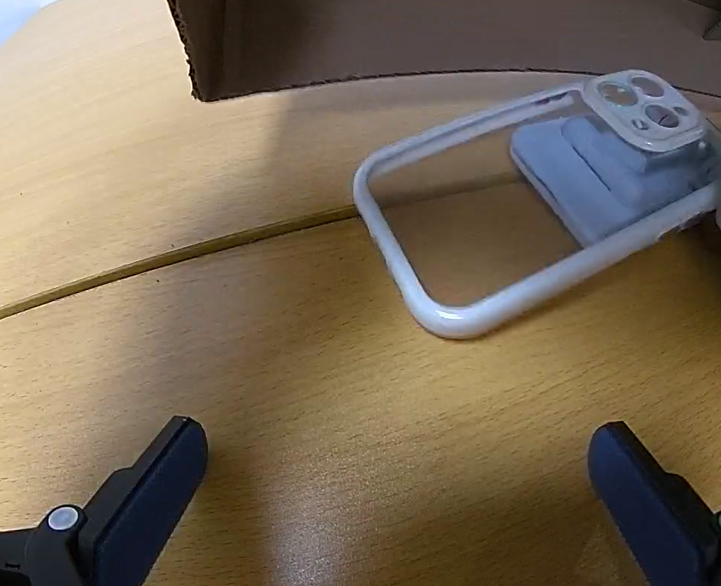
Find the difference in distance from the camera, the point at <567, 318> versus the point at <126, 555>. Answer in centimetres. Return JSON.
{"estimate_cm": 6.1}
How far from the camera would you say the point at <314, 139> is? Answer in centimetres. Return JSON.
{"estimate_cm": 18.3}
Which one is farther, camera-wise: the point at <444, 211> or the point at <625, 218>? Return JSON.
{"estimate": "point at <444, 211>"}
